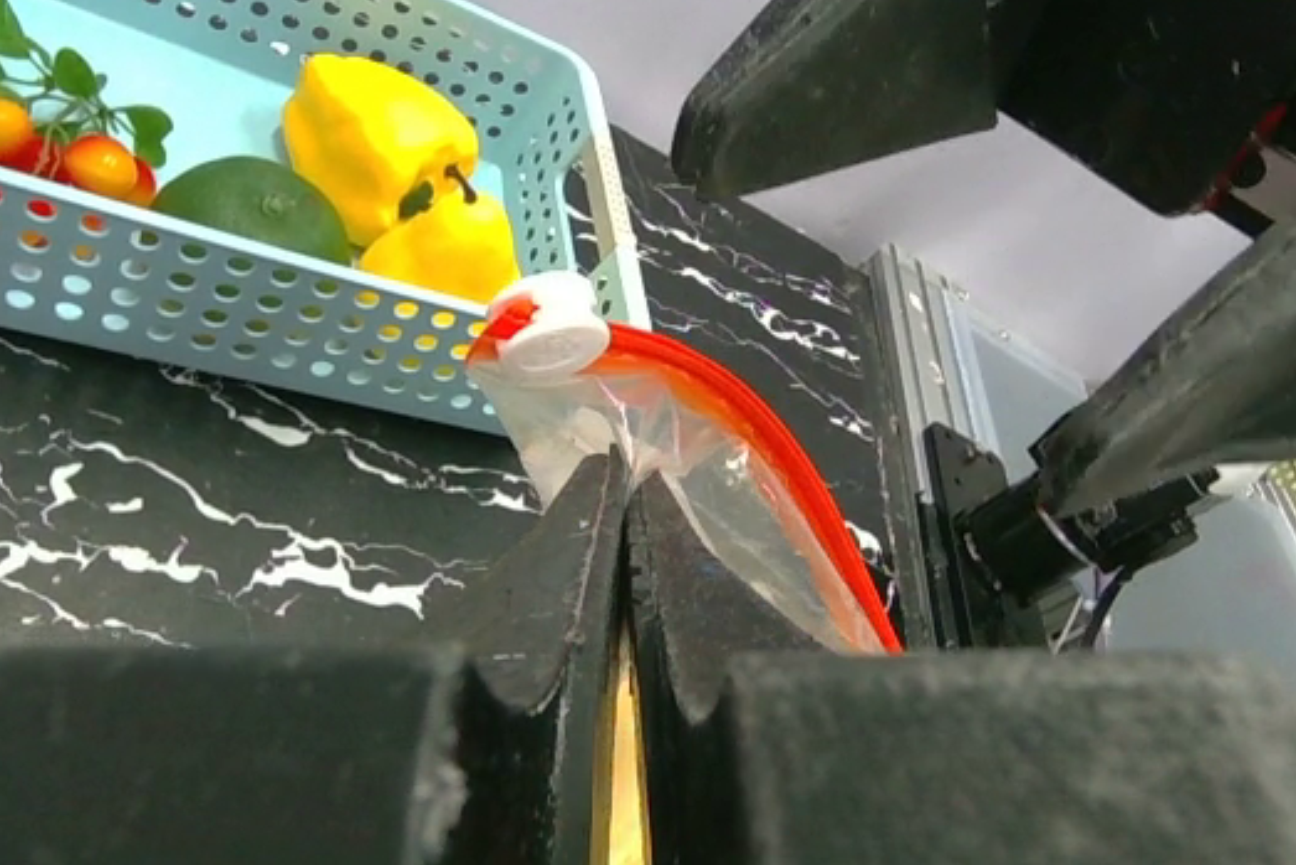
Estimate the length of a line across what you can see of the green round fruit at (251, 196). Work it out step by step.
Actual size ~ 6.1 cm
Edge pixels: (179, 176), (343, 223)
Size in the image = sqrt((343 - 179)**2 + (223 - 176)**2) = 171 px
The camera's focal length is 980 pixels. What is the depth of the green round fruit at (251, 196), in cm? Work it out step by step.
Distance = focal length * actual size / size in the image = 980 * 6.1 / 171 = 35.0 cm
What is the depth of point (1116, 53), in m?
0.156
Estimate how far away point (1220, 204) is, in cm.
15.9
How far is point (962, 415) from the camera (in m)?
0.698
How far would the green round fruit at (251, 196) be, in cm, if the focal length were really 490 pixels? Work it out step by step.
Distance = focal length * actual size / size in the image = 490 * 6.1 / 171 = 17.5 cm
